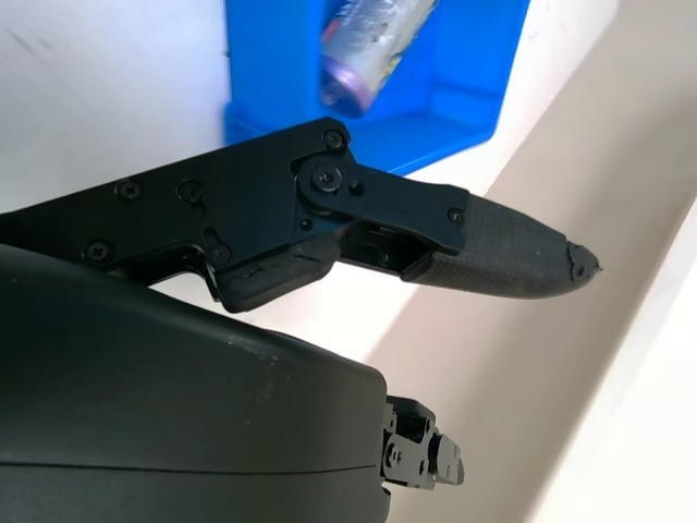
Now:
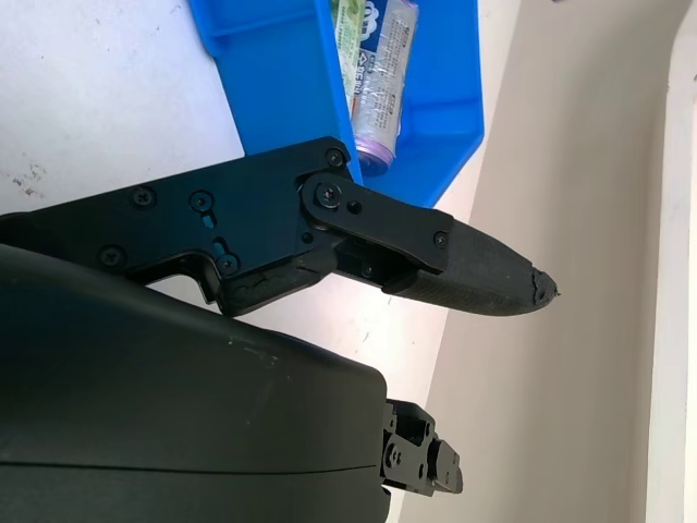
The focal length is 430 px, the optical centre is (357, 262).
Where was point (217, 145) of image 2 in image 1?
[201, 38]
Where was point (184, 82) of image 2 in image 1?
out of view
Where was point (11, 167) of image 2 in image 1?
out of view
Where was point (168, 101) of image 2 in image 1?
out of view
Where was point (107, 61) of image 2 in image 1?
out of view
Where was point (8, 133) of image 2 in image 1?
out of view
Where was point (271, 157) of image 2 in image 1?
on the gripper
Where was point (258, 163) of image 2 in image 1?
on the gripper
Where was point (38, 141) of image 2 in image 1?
out of view
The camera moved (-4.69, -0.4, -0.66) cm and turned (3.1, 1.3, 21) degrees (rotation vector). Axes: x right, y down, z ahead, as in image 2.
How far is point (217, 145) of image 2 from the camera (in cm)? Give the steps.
Same point in image 1: (201, 38)
Lens distortion: small
With the camera's turn undone = (201, 38) rotated by (-3.1, -1.3, -21) degrees = (128, 135)
Disparity in x = 128 - 217 = -89 px
Pixels from centre = 128 - 357 = -229 px
Depth = (focal length · move right - pixels from centre · move ahead) / disparity = (430 · (-4.69) - (-229) · (-0.66)) / (-89) = (-2016.7 - 151.14) / (-89) = -2167.84 / (-89) = 24.4 cm
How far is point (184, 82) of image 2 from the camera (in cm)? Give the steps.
Same point in image 1: out of view, so can't triangulate
Estimated depth ≈ 21.7 cm
